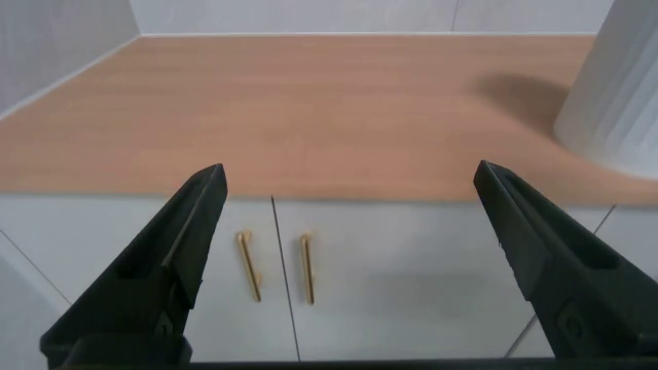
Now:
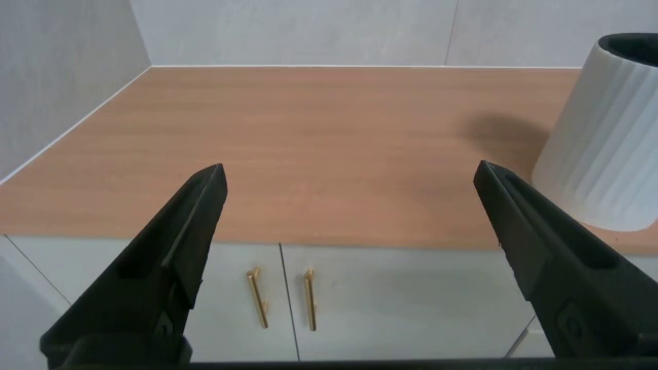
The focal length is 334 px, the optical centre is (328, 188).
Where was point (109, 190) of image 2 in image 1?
[85, 146]
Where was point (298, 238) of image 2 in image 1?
[292, 189]
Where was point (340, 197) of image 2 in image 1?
[340, 150]
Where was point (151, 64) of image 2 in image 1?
[140, 33]
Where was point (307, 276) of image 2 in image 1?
[304, 240]
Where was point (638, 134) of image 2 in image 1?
out of view
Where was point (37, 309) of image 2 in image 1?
[9, 282]
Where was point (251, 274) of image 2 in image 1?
[241, 236]
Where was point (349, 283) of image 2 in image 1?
[350, 247]
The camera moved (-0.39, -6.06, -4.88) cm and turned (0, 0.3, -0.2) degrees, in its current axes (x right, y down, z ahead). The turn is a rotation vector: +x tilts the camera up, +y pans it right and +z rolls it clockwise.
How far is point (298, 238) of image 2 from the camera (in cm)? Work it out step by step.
In image 1: (292, 189)
Lens distortion: small
Without the rotation = (292, 189) rotated by (0, -0.3, 0.2) degrees = (290, 189)
Disparity in y = 189 - 238 = -49 px
Pixels from centre = 189 - 188 = 1 px
Depth = (focal length * move down - pixels from centre * move ahead) / disparity = (334 * (-6.06) - 1 * (-4.88)) / (-49) = (-2024.04 - (-4.88)) / (-49) = -2019.16 / (-49) = 41.2 cm
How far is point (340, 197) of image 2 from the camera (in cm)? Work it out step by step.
In image 1: (340, 150)
Lens distortion: small
Without the rotation = (340, 150) rotated by (0, -0.3, 0.2) degrees = (338, 150)
Disparity in y = 150 - 197 = -47 px
Pixels from centre = 150 - 188 = -38 px
Depth = (focal length * move down - pixels from centre * move ahead) / disparity = (334 * (-6.06) - (-38) * (-4.88)) / (-47) = (-2024.04 - 185.44) / (-47) = -2209.48 / (-47) = 47.0 cm
